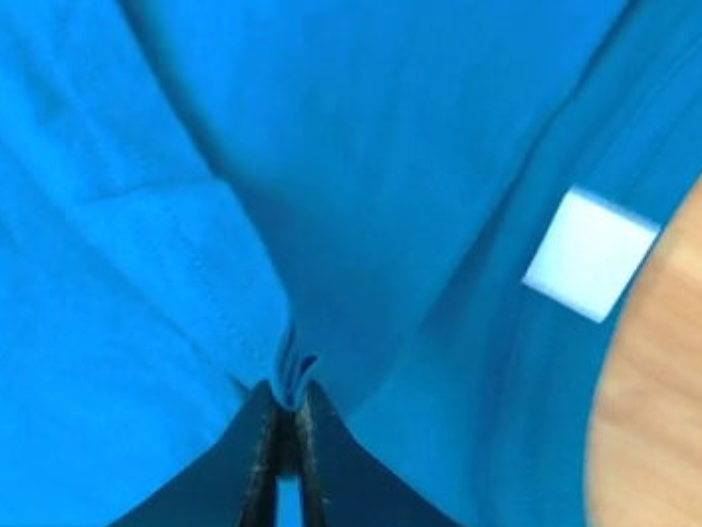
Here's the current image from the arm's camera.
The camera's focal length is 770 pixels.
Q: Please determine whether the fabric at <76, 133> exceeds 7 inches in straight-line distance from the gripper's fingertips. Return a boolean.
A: False
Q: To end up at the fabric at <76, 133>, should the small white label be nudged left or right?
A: Left.
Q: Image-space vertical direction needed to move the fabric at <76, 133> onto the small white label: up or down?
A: Down.
